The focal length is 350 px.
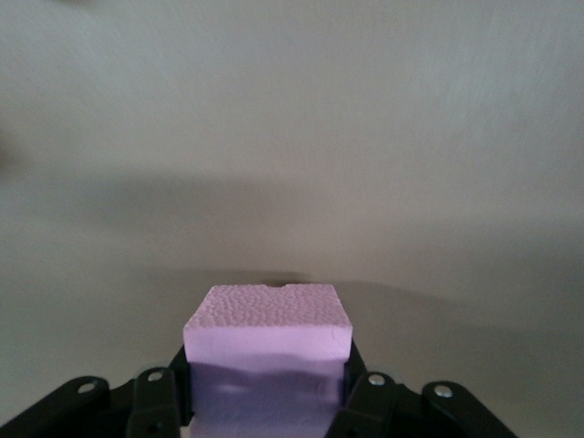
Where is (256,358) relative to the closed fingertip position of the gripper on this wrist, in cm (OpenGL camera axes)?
(-0.3, 1.6, 4.3)

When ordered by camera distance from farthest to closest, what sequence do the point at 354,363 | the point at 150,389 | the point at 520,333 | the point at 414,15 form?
the point at 520,333, the point at 414,15, the point at 354,363, the point at 150,389

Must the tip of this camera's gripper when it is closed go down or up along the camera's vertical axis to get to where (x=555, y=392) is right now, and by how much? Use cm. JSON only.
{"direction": "down", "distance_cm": 3.9}

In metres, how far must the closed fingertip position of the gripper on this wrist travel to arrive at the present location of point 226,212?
0.08

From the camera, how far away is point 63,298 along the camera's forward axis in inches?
8.99

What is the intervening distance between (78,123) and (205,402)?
0.17 meters

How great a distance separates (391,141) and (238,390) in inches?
5.42

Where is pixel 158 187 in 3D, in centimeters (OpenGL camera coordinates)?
(-7.9, 2.0, -20.4)

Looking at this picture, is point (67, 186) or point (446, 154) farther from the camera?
point (67, 186)

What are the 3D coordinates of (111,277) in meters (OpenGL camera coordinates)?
(-0.115, -0.034, -0.221)

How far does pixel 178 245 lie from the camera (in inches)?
8.29

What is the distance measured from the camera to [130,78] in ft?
0.63

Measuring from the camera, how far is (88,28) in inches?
7.38

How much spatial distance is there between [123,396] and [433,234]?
0.533 ft

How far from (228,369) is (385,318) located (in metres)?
0.12

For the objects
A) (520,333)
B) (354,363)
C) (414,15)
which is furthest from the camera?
(520,333)

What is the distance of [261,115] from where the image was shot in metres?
0.19

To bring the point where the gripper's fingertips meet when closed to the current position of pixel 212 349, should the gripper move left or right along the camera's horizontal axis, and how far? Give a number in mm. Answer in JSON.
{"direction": "left", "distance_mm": 18}

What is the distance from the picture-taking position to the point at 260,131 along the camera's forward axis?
7.51 inches

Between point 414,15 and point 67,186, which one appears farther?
point 67,186

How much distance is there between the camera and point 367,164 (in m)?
0.19

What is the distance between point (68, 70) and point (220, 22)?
90 millimetres

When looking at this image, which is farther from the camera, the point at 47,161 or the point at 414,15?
the point at 47,161

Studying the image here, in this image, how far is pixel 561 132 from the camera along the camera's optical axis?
0.18m

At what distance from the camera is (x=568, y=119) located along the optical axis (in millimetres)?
174

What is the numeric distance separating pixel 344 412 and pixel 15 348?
10.10 inches

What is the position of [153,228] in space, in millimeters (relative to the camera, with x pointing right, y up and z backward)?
(-84, -3, -210)
